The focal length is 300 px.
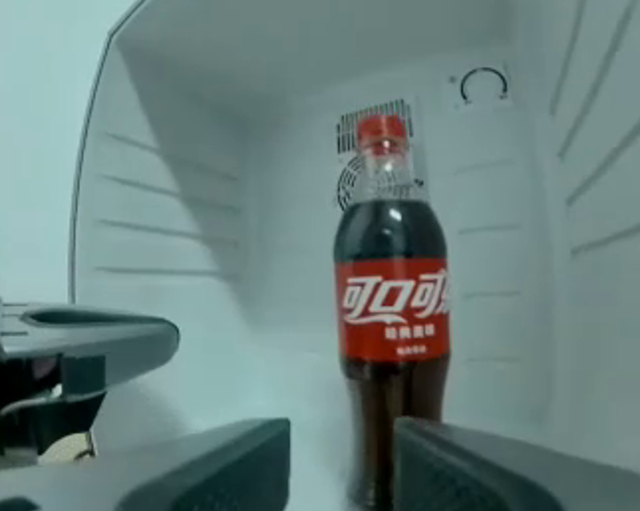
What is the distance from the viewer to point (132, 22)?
0.220m

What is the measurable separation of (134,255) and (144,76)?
18.8 cm

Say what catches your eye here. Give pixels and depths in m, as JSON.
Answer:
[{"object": "cola bottle", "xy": [392, 293], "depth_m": 0.138}]

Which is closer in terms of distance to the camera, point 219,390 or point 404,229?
point 404,229

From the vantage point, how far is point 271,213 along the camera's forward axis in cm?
37.3

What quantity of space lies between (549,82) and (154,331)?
12.77 inches

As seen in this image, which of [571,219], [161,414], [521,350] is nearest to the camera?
[571,219]

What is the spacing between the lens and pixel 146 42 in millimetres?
246

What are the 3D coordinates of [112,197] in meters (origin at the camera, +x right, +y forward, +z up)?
(-0.191, 0.244, 0.055)

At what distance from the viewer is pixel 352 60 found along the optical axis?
293 mm

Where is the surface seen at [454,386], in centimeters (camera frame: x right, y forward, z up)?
(13.1, 25.8, -12.8)

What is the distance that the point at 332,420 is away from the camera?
31.5 centimetres

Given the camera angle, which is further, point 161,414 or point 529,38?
point 161,414

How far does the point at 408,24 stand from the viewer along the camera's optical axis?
0.239 meters

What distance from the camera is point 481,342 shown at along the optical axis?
249 mm

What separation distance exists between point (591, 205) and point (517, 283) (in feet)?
0.345

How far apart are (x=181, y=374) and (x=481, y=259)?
325 millimetres

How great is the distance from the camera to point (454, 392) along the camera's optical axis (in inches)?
10.14
